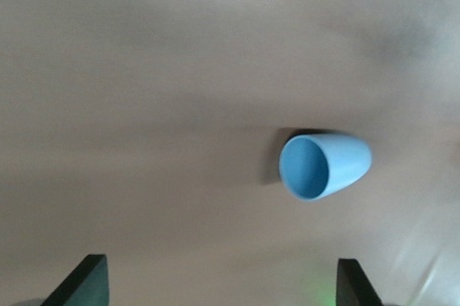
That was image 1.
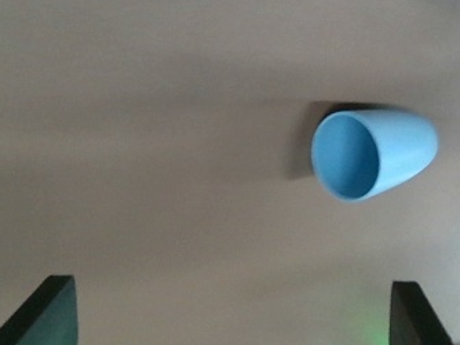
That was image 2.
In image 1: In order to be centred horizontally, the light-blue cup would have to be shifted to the left.
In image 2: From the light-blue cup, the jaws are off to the left as seen in the photo.
